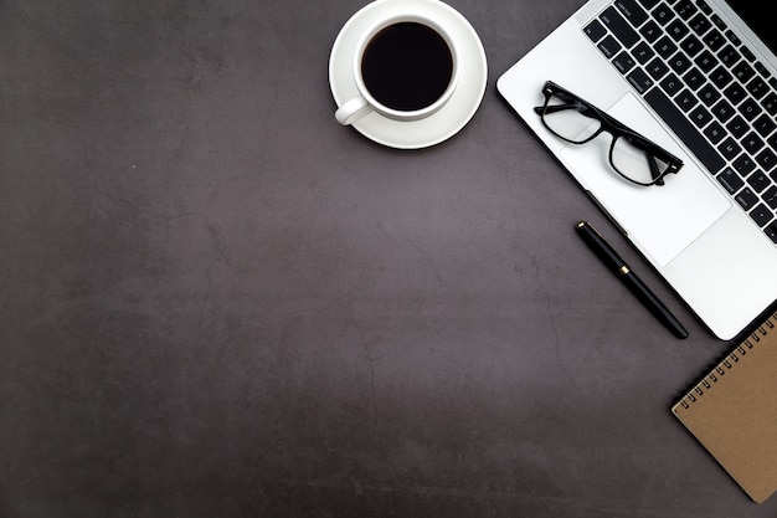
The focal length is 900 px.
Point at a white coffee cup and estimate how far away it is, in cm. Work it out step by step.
Position in the image: (401, 68)
Edges: (339, 122), (447, 32)
Size in pixels = √((447 - 339)² + (122 - 32)²) = 141 px
True size ≈ 10.9 cm
Distance from the camera = focal length × true size / size in pixels = 900 × 10.9 / 141 = 69.6 cm
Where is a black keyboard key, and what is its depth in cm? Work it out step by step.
Position in the image: (684, 129)
Edges: (649, 91), (720, 169)
Size in pixels = √((720 - 649)² + (169 - 91)²) = 105 px
True size ≈ 8.4 cm
Distance from the camera = focal length × true size / size in pixels = 900 × 8.4 / 105 = 72.0 cm
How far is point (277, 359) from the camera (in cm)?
73.7
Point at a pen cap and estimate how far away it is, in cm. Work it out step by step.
Position in the image: (601, 247)
Edges: (579, 222), (623, 272)
Size in pixels = √((623 - 579)² + (272 - 222)²) = 67 px
True size ≈ 5.4 cm
Distance from the camera = focal length × true size / size in pixels = 900 × 5.4 / 67 = 72.5 cm
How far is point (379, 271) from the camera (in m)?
0.73
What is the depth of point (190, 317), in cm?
73.9
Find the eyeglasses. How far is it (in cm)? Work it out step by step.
Position in the image: (597, 122)
Edges: (543, 93), (674, 173)
Size in pixels = √((674 - 543)² + (173 - 93)²) = 153 px
True size ≈ 12.3 cm
Distance from the camera = focal length × true size / size in pixels = 900 × 12.3 / 153 = 72.4 cm
